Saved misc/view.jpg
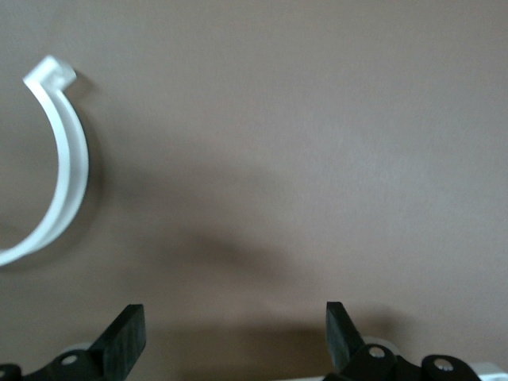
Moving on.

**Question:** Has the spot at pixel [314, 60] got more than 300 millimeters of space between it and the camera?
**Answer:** nope

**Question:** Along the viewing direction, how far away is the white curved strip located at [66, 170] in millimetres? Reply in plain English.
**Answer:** It's 210 millimeters away.

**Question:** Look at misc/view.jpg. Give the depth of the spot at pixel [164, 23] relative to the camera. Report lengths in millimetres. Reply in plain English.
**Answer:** About 220 millimeters.

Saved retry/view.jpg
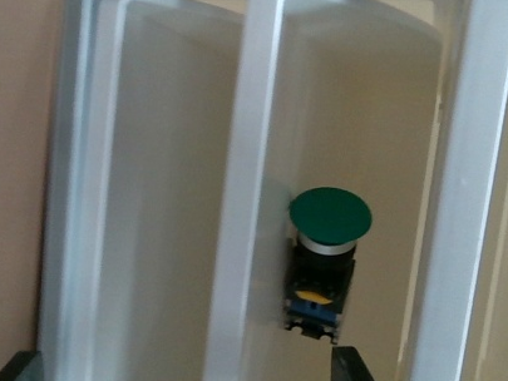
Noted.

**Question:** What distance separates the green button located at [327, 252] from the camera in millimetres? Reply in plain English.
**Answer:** I'd estimate 229 millimeters.

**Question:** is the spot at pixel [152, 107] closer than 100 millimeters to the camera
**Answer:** nope

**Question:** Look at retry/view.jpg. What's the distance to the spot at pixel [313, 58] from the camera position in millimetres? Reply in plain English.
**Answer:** Approximately 211 millimeters.

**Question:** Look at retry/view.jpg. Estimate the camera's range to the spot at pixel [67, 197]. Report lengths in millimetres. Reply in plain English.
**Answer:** About 184 millimeters from the camera.

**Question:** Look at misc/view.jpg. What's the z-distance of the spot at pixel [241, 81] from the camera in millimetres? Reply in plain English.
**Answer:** That's 225 millimeters.

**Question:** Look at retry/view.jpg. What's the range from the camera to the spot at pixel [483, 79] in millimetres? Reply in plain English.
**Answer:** Its depth is about 132 millimeters.

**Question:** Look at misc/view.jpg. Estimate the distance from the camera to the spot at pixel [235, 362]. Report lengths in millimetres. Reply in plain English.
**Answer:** Close to 248 millimeters.

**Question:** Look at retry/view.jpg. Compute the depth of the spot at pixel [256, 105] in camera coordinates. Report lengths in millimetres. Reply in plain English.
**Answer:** Maybe 155 millimeters.

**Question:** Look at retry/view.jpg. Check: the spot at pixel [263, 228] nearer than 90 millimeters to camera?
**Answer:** nope

